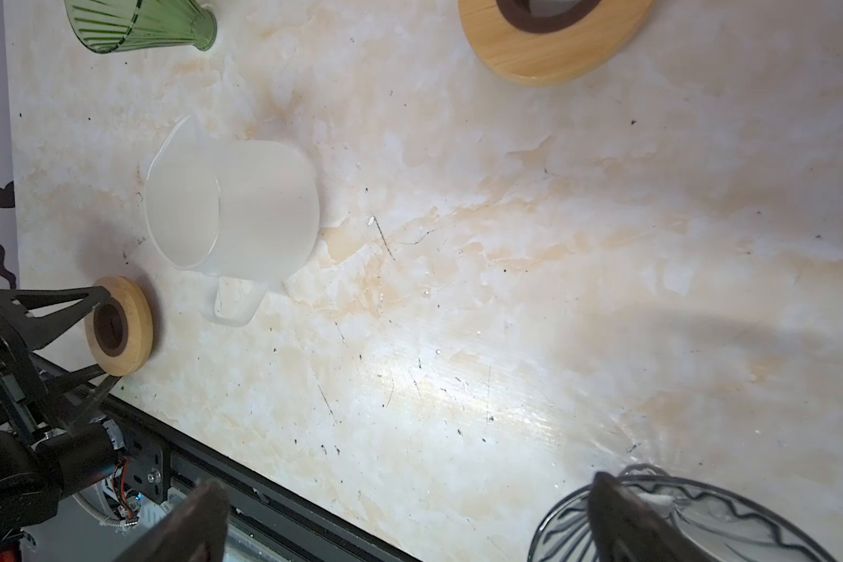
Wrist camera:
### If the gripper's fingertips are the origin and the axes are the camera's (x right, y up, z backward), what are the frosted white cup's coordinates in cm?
[-10.9, 10.1, -13.6]

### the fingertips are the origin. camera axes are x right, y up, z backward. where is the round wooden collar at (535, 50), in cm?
[6.8, 16.5, -9.5]

